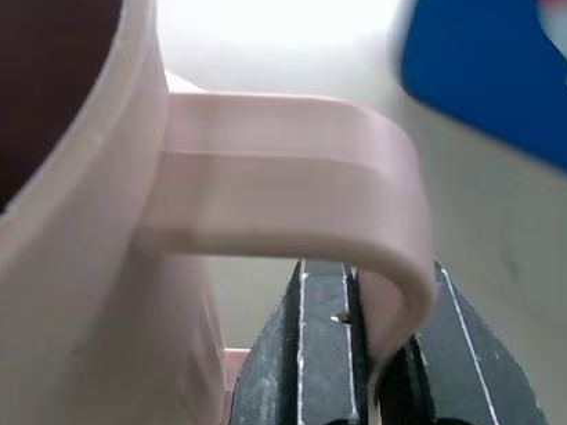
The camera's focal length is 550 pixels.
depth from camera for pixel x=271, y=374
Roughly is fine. About 0.06 m.
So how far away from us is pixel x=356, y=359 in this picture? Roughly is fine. About 0.06 m.
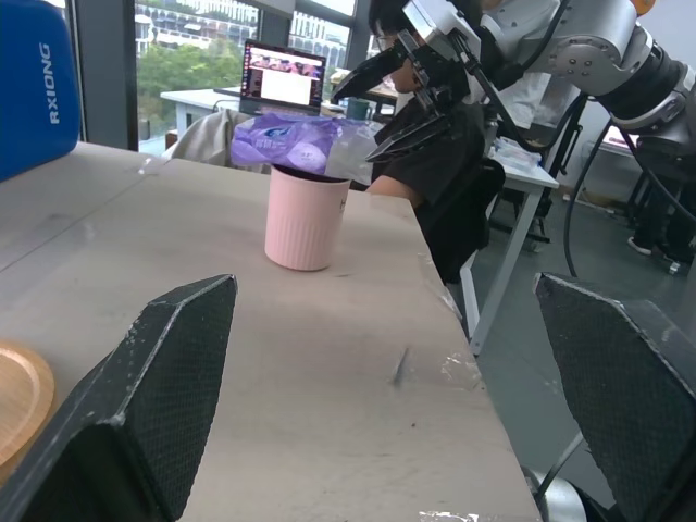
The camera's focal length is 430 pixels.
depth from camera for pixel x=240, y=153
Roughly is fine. About 0.45 m.
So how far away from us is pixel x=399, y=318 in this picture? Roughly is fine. About 0.37 m.
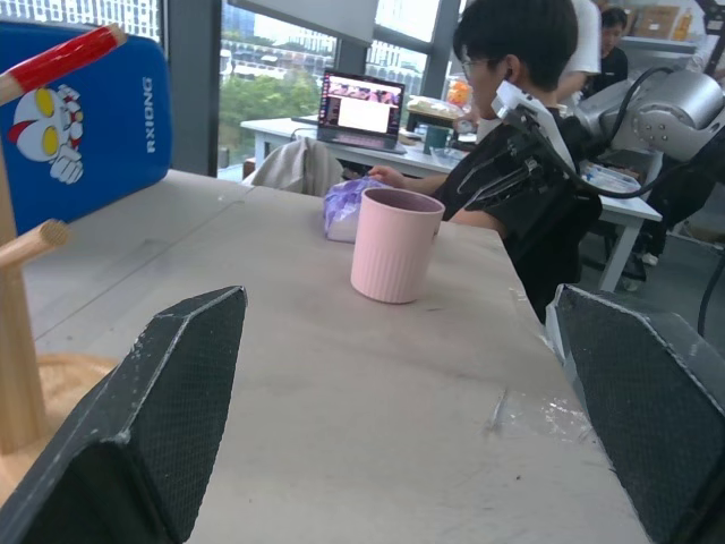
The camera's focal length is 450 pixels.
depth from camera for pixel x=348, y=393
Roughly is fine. About 0.29 m.
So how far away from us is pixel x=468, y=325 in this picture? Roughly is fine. About 0.40 m.
